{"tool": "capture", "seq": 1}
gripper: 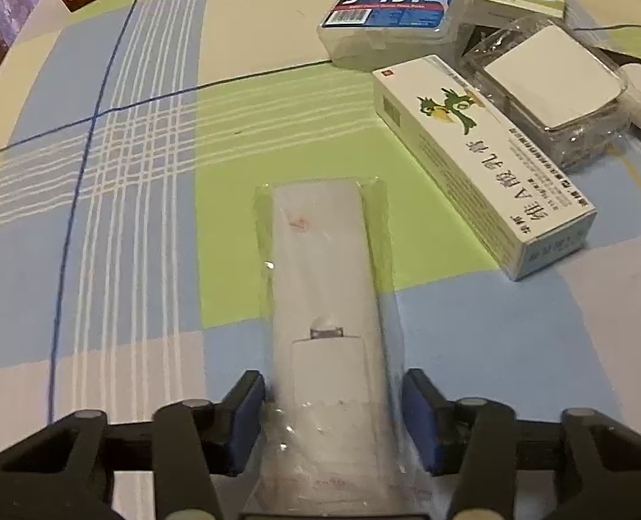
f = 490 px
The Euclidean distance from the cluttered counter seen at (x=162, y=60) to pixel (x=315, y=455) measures two hundred eighty-nine millimetres.
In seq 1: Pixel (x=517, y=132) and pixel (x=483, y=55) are sixty-four millimetres apart.
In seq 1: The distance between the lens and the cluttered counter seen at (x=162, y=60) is three hundred fourteen millimetres.
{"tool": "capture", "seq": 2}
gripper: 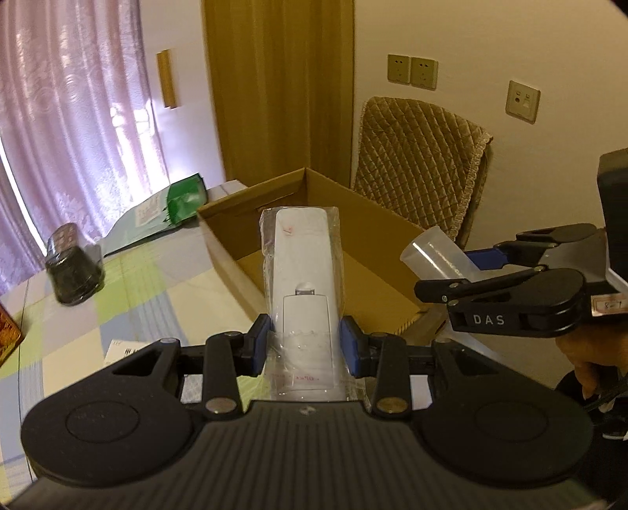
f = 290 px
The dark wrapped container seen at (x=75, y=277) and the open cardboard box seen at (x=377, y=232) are five hundred forty-five millimetres apart.
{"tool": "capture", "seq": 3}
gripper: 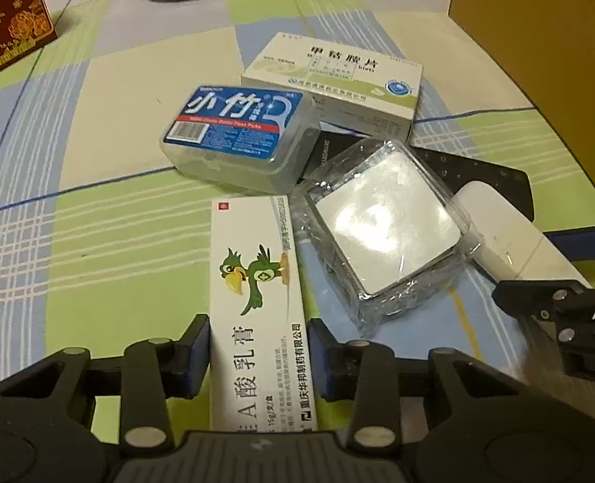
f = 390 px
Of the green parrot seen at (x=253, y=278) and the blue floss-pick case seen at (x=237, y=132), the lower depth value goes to the green parrot.
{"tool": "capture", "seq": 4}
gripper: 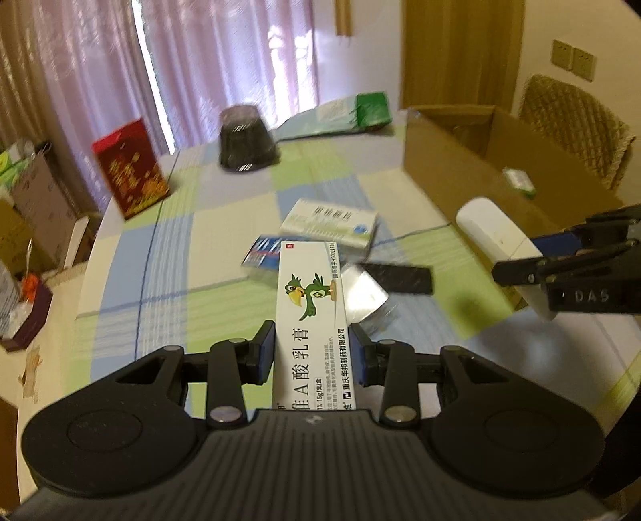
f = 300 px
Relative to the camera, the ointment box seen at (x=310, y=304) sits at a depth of one hundred fifty-eight millimetres.
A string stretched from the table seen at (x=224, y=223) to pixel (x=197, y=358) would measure three hundred eighty millimetres.
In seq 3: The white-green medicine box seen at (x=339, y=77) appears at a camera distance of two hundred fifty millimetres.
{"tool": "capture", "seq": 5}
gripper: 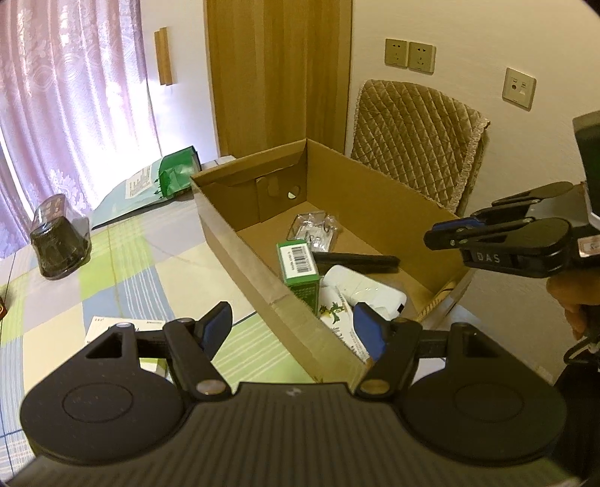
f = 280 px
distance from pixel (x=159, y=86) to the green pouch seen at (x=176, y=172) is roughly seven hundred forty-one millimetres
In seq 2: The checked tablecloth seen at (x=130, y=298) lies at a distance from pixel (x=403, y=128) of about seven hundred ninety-four millimetres.
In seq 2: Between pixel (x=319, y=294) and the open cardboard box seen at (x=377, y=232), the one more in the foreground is pixel (x=319, y=294).
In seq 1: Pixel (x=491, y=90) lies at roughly two hundred twenty-one millimetres from the camera.
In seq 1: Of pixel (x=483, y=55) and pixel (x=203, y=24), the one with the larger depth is pixel (x=203, y=24).
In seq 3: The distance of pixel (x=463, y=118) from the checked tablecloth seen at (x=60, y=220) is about two hundred ninety-three millimetres.
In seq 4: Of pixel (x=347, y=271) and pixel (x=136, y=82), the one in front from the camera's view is pixel (x=347, y=271).
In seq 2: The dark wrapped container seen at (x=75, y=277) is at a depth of four hundred twenty-one millimetres.
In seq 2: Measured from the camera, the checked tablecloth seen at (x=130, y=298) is four hundred forty-seven millimetres away.
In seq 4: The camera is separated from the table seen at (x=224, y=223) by four hundred fifty millimetres.
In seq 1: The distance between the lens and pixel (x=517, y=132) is one hundred ninety-seven millimetres.
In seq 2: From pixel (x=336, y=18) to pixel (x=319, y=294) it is nine hundred five millimetres.
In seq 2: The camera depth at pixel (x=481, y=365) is seventy-four millimetres.
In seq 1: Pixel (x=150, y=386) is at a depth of one hundred eighty millimetres.
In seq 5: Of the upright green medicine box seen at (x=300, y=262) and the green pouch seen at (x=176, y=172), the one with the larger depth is the green pouch.
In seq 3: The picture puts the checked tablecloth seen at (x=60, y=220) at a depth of two hundred fourteen millimetres.
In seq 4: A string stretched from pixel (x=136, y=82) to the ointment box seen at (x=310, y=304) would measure one thousand five hundred thirteen millimetres.
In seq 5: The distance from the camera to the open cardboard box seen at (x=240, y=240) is two hundred fifty-nine millimetres.
